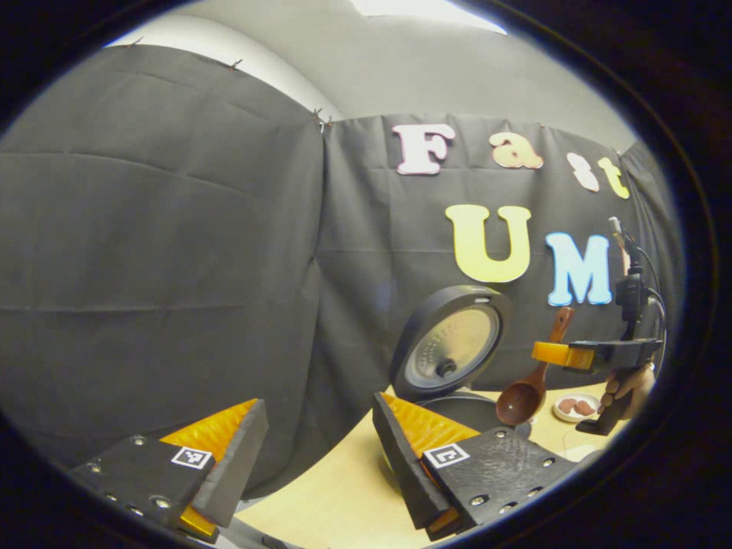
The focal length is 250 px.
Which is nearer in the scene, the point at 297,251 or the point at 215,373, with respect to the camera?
the point at 215,373

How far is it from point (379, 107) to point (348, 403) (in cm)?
369.9

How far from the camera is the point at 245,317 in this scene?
686 millimetres

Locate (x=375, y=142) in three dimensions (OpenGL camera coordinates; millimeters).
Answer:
(82, 765, -1083)

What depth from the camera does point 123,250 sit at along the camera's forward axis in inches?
13.51

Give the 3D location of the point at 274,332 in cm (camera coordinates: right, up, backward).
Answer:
(-31.4, -23.2, -78.8)

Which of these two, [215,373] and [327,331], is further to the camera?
[327,331]

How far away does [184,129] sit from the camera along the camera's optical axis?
1.490 ft

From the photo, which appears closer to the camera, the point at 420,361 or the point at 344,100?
the point at 420,361

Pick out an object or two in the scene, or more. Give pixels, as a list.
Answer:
- wooden table [334,496]
- wooden spoon [528,388]

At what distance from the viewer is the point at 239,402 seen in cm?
61.2

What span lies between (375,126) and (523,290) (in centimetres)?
115.0

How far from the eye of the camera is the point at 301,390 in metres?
0.881

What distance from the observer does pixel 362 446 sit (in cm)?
43.1

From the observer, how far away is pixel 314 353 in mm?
989

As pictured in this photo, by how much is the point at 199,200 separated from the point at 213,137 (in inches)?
10.88

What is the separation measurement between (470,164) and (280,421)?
1485 mm

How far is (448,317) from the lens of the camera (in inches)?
15.77
